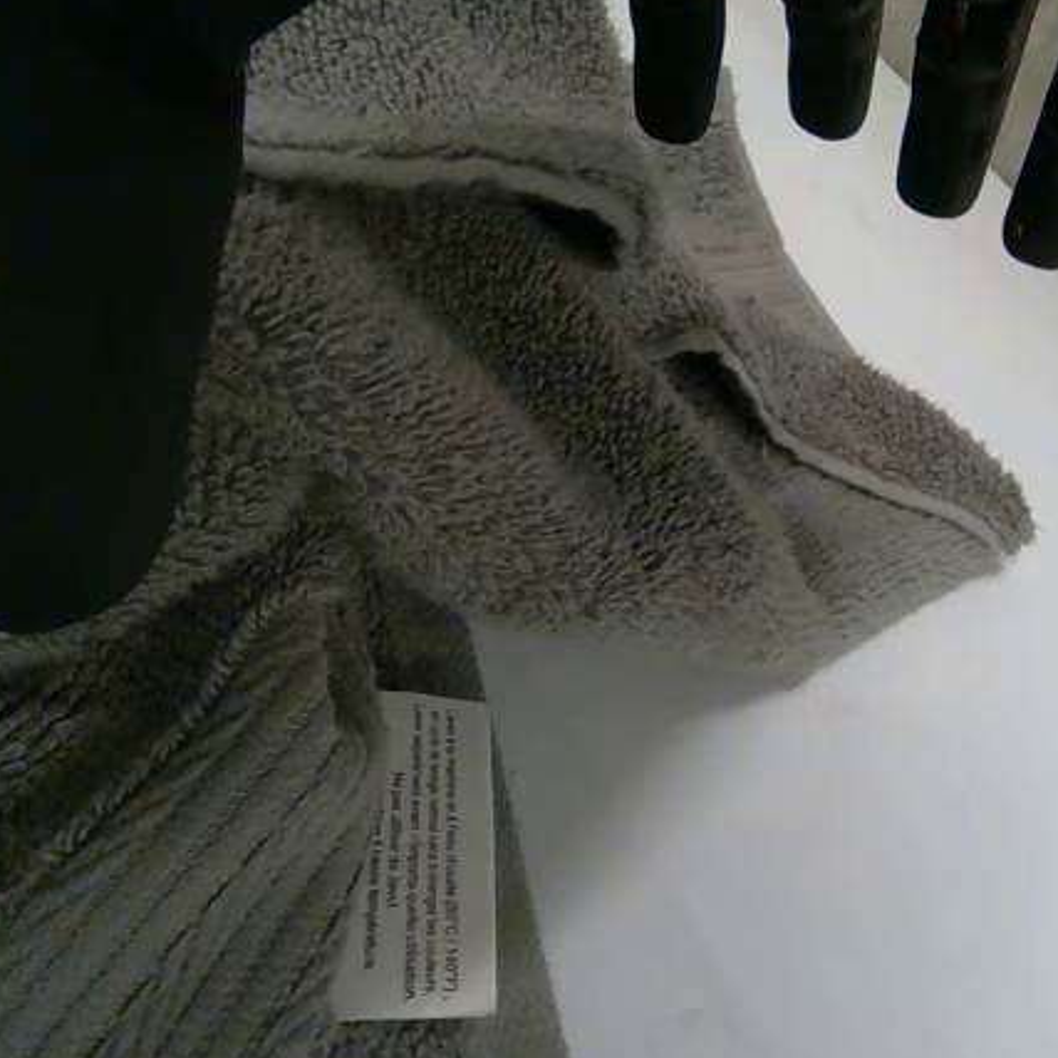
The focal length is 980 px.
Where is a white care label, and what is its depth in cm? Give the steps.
Pixel: (434, 851)
Edge pixels: (415, 695), (415, 1019)
Apparent size = 1019 - 695 = 324 px
Actual size: about 4.8 cm
Distance from the camera = focal length * actual size / apparent size = 980 * 4.8 / 324 = 14.5 cm
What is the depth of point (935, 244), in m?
0.459
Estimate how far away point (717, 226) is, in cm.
31.9
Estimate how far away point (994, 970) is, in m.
0.196
